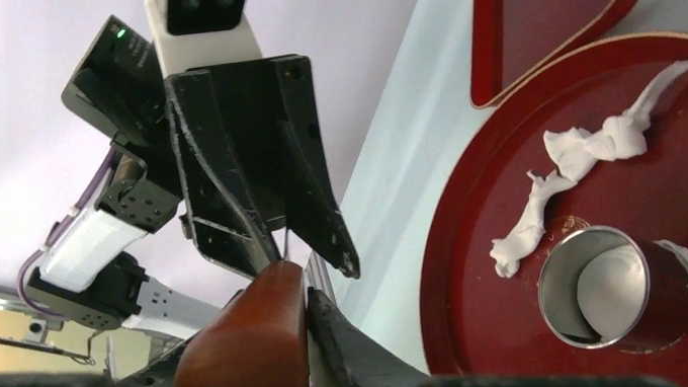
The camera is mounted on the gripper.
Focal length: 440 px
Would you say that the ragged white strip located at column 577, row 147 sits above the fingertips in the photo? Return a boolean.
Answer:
True.
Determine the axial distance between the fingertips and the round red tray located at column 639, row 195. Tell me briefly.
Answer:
Roughly 110 mm ahead of the tips.
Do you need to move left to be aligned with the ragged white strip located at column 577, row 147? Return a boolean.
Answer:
False
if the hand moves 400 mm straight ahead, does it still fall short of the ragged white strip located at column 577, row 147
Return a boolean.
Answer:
False
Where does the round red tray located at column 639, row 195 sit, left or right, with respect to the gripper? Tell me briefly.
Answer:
Right, that's it.
